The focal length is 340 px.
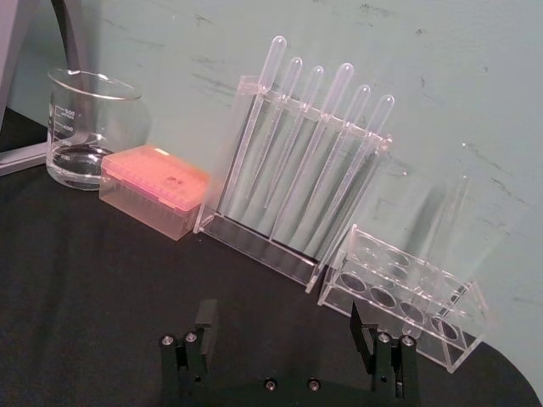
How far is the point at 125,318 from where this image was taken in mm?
268

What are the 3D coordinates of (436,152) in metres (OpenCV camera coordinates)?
(0.177, -0.055, 0.352)

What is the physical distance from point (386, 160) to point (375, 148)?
3.3cm

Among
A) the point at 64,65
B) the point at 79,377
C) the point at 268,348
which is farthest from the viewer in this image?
the point at 64,65

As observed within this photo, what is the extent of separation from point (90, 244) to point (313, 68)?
291mm

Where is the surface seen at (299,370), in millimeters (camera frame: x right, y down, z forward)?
(25, 142, 281)

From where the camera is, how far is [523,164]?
33.2 centimetres

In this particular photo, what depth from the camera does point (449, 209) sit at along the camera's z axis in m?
0.37

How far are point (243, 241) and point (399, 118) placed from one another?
0.747 ft

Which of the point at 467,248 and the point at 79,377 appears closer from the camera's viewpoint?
the point at 79,377

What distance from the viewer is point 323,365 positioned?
0.29 meters

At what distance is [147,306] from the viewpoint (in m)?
0.28

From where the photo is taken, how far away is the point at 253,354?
0.28 metres

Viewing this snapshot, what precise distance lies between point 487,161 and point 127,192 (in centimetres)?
38.4

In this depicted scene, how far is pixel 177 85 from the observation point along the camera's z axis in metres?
0.41

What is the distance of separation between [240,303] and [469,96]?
30.3 centimetres

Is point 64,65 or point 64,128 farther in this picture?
point 64,65

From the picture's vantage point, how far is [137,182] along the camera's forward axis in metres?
0.36

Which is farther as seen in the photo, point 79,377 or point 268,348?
point 268,348

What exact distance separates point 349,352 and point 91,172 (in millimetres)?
340

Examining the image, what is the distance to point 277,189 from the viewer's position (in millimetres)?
419

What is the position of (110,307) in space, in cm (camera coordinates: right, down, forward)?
(-13.0, 8.5, 27.1)

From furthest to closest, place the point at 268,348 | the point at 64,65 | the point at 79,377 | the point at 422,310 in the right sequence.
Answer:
the point at 64,65, the point at 422,310, the point at 268,348, the point at 79,377
